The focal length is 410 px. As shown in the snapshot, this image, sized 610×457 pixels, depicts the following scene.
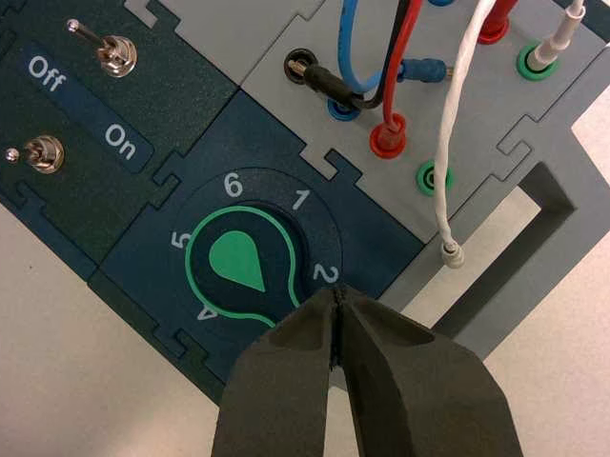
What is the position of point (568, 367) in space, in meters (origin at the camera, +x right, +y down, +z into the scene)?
(0.155, 0.082, 0.235)

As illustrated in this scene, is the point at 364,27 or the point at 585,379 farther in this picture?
the point at 585,379

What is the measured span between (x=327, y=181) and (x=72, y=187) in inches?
4.37

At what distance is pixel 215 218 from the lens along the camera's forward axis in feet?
0.49

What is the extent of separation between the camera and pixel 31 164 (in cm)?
17.1

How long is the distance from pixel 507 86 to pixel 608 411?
20.8 centimetres

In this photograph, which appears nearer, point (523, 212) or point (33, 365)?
point (523, 212)

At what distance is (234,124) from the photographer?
16.6cm

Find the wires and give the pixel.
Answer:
(387, 56)

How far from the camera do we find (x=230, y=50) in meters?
0.16

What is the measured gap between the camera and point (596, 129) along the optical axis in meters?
0.23

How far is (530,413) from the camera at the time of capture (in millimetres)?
239

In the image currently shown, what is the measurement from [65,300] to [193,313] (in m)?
0.16

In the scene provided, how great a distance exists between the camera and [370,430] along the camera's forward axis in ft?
0.33

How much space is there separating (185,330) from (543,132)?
0.16m

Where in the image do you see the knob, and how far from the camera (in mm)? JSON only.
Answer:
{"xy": [241, 264], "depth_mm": 150}

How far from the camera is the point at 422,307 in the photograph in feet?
0.80

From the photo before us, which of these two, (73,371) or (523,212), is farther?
(73,371)

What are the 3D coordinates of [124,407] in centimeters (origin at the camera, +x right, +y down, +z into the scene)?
(-12.2, 12.1, 27.6)
